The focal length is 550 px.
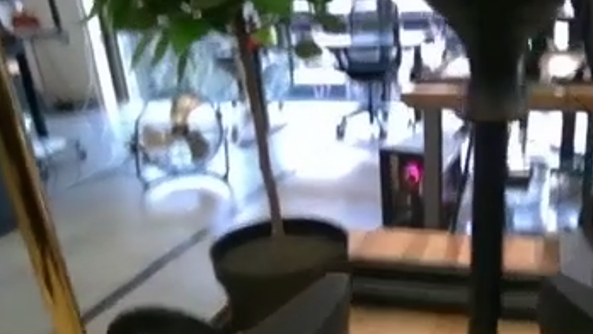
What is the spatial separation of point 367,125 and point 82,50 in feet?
8.14

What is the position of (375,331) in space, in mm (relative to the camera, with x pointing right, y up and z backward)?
(77, -160, -522)

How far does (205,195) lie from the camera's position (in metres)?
3.82

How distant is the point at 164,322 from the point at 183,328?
17 mm

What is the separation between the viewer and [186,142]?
4.03 meters

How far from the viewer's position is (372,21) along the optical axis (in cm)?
467.4

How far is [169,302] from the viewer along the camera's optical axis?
2.45 meters

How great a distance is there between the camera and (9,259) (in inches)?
123.64

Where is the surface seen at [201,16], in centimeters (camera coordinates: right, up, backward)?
(-5.9, 9.7, -38.2)

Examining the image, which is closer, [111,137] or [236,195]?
[236,195]

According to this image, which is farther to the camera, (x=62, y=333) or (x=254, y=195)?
(x=254, y=195)

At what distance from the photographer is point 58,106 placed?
5231mm

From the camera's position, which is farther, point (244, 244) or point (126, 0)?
point (244, 244)

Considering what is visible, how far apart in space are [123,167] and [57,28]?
4.011 ft

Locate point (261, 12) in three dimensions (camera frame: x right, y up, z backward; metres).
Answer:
(-0.021, 0.101, -0.380)

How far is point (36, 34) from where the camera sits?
4.68 metres

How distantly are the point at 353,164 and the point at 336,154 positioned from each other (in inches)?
13.16

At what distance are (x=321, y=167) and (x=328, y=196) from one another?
620 millimetres

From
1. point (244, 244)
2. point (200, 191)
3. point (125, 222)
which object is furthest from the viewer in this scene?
point (200, 191)

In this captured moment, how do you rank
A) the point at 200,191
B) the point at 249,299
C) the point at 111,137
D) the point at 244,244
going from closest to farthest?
1. the point at 249,299
2. the point at 244,244
3. the point at 200,191
4. the point at 111,137

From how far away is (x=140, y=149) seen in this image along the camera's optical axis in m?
4.06

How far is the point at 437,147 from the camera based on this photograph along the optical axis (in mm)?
1962

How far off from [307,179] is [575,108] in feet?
8.01
